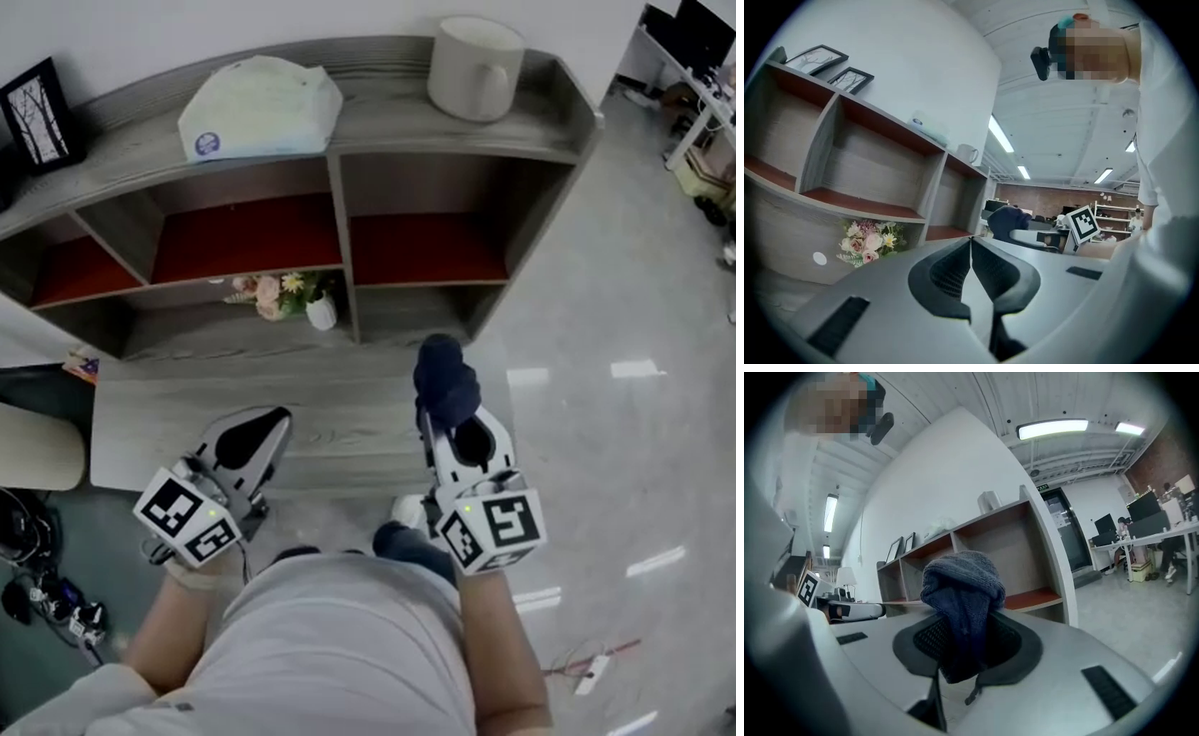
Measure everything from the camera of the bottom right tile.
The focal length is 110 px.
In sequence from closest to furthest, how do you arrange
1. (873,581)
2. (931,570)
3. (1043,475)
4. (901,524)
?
(931,570)
(901,524)
(873,581)
(1043,475)

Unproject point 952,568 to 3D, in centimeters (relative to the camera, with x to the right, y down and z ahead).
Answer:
(-1.6, 1.3, 8.7)

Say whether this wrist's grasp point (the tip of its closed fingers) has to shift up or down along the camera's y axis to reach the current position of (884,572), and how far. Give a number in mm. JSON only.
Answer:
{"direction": "down", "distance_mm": 81}

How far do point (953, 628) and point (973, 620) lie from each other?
2.2 cm

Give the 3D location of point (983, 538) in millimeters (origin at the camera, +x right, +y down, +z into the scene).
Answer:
(52, -57, 441)

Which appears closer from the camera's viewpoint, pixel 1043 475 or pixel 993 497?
pixel 993 497

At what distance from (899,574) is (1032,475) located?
305.1 cm

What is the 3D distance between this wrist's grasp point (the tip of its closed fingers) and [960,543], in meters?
0.28

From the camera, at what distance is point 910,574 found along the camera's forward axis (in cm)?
47.6

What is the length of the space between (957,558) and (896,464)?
1.62 meters

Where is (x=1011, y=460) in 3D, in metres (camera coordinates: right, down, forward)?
(0.193, -0.437, 0.405)

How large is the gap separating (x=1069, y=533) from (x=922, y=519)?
3.19 meters

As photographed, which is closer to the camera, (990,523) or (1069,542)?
(990,523)

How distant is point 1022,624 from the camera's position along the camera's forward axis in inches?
2.40

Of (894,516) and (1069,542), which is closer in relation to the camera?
(894,516)

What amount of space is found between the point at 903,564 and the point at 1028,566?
1.761ft

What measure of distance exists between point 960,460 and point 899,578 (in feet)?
2.82

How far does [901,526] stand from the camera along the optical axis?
0.68 meters

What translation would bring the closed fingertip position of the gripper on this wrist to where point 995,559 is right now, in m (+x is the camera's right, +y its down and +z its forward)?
(0.101, -0.026, 0.311)

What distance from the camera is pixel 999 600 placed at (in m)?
0.09

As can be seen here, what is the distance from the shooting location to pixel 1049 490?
2426 millimetres

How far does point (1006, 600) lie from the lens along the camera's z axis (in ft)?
1.12

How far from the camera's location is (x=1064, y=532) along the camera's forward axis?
2.20 m

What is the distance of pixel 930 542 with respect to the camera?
14.86 inches

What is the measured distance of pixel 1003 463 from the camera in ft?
1.37

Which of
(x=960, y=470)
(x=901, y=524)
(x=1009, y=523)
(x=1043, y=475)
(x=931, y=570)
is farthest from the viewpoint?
(x=1043, y=475)

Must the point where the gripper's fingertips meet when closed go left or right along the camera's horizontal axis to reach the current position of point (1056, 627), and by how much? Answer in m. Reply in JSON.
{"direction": "right", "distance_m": 0.062}
